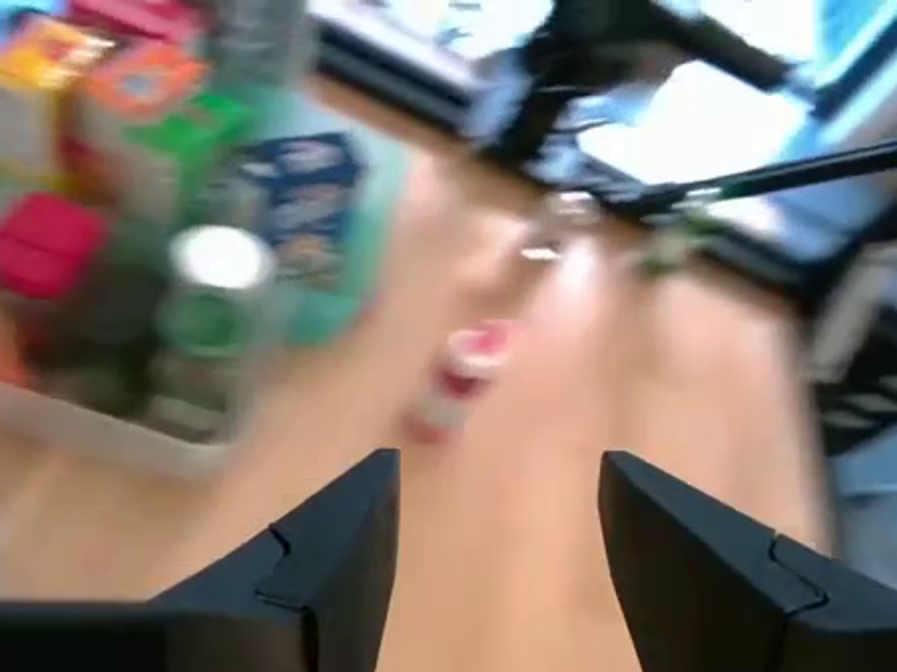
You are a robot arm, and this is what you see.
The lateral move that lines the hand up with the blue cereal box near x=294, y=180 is 0.098 m left.
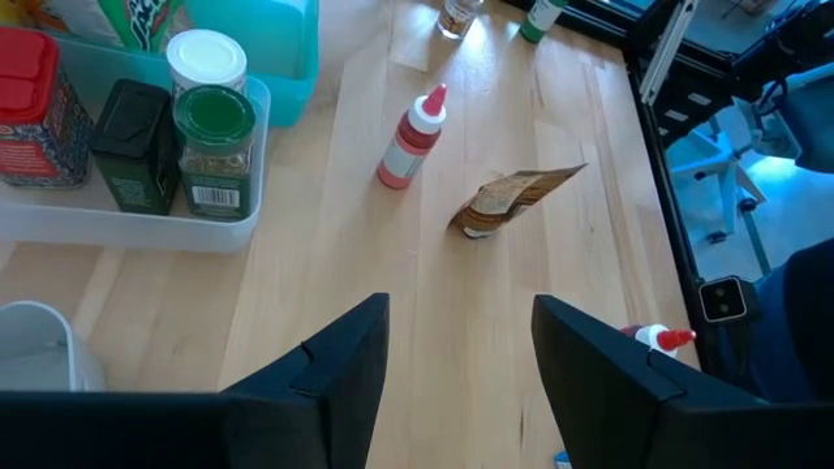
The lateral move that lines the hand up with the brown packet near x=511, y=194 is 0.064 m right.
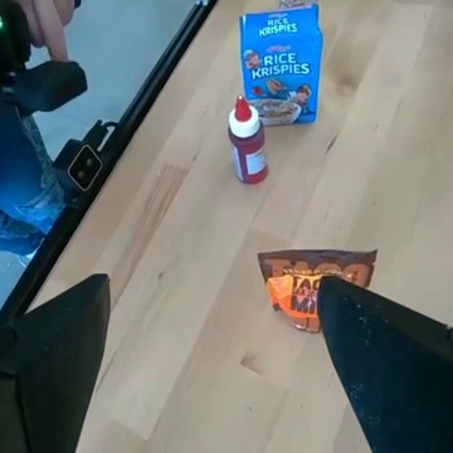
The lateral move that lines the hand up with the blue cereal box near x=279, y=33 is 0.080 m right.
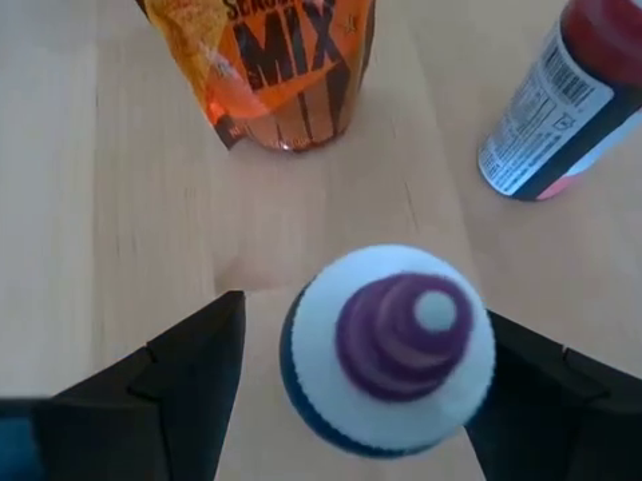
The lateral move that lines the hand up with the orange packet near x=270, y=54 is 0.021 m left.
